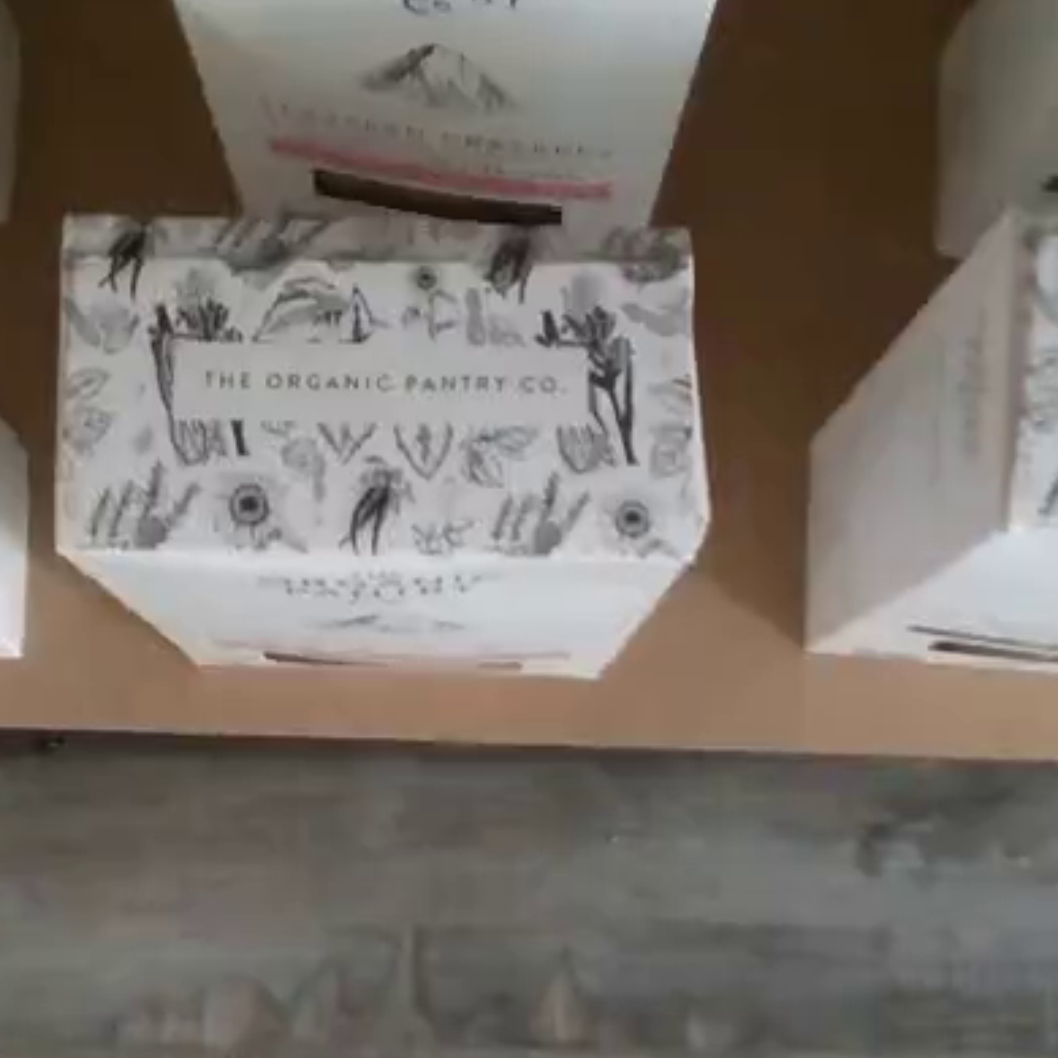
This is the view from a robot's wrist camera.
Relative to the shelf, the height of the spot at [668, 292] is 18.7 cm.
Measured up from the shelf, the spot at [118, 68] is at 0.0 cm.
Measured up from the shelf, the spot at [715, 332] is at 0.0 cm.
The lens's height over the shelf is 47.8 cm.
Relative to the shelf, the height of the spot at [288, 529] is 18.1 cm.
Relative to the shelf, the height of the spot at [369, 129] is 8.0 cm.
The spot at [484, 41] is 13.2 cm above the shelf.
